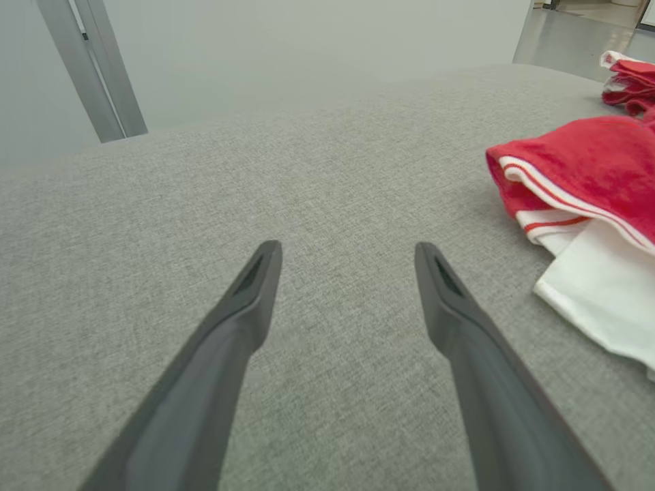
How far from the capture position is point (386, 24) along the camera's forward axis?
65.7 cm

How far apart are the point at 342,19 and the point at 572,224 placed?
61.6 cm

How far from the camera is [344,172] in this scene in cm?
22.4

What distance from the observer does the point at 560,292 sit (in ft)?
0.486

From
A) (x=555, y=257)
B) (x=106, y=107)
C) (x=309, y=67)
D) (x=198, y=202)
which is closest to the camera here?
(x=555, y=257)

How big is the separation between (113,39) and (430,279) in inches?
23.06

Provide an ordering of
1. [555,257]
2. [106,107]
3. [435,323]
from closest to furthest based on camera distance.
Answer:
[435,323] < [555,257] < [106,107]

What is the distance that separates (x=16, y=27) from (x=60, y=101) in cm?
10.1

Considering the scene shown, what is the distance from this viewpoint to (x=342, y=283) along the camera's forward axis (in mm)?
156

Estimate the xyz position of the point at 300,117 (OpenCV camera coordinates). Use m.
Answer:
(-0.024, -0.118, 0.302)

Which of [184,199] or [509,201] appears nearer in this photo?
[509,201]

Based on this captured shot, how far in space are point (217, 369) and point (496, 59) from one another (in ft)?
3.600

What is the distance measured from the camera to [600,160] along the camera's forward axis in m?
0.173

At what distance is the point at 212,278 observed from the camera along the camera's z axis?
6.18 inches

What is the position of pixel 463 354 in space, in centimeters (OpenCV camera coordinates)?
(3.0, 2.4, 7.4)

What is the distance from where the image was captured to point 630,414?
11.9cm

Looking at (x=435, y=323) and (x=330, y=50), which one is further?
(x=330, y=50)

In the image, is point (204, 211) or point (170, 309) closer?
point (170, 309)

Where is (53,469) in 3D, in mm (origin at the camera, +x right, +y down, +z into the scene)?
(-86, 70, 103)

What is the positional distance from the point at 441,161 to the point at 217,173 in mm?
159

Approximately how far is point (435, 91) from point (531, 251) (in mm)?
268

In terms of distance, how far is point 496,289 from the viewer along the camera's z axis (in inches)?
6.10

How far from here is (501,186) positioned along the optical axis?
184 mm
